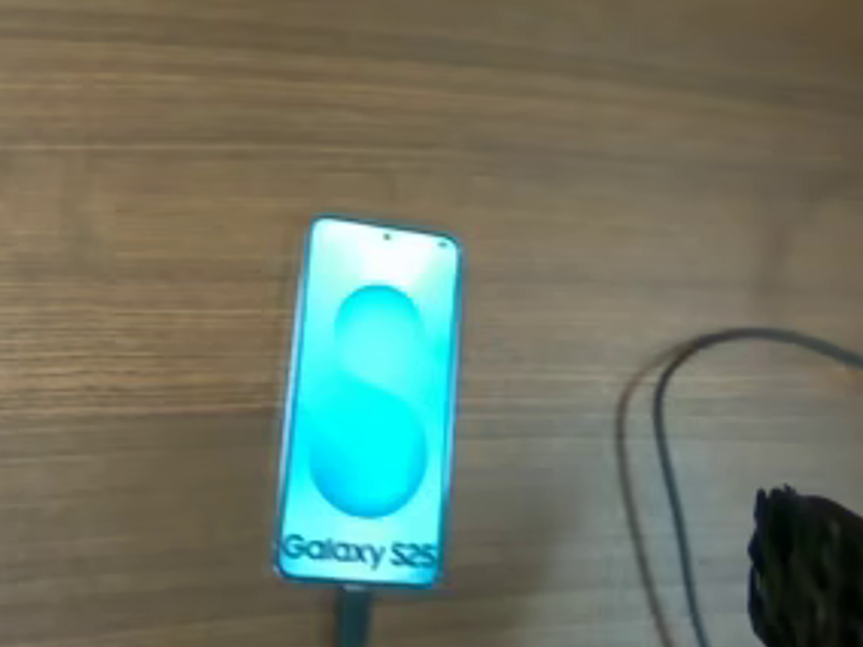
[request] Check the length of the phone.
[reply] It comes to about 144 mm.
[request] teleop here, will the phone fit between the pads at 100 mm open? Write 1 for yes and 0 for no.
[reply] 1
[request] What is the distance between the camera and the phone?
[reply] Maybe 410 mm.
